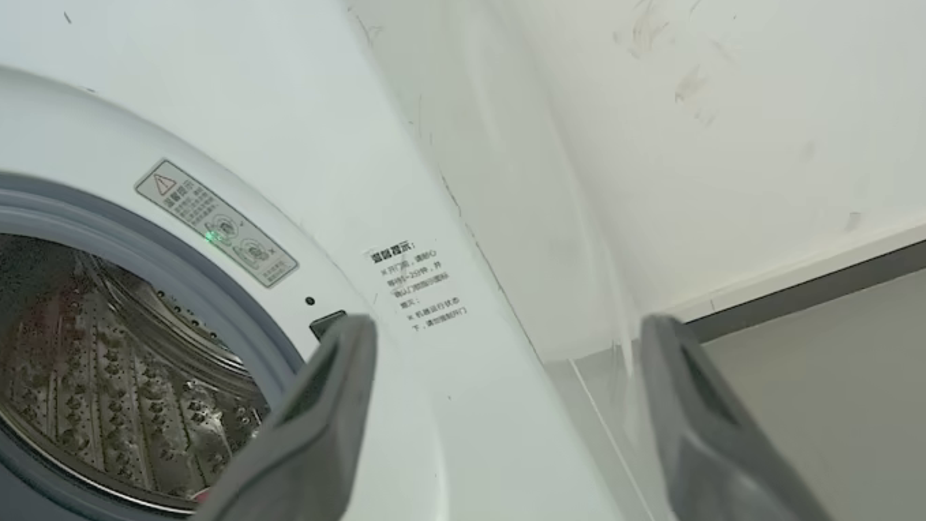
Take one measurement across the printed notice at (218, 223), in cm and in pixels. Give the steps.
True size ≈ 8.3 cm
Endpoints: (149, 171), (287, 275)
Size in pixels = sqrt((287 - 149)^2 + (275 - 171)^2) = 173 px
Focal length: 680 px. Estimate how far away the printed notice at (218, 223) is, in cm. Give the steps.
Distance from the camera = focal length * true size / size in pixels = 680 * 8.3 / 173 = 32.6 cm
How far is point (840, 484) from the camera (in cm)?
71.1
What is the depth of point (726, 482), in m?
0.080
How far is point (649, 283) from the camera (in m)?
1.010
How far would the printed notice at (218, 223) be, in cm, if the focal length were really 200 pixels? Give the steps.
Distance from the camera = focal length * true size / size in pixels = 200 * 8.3 / 173 = 9.6 cm
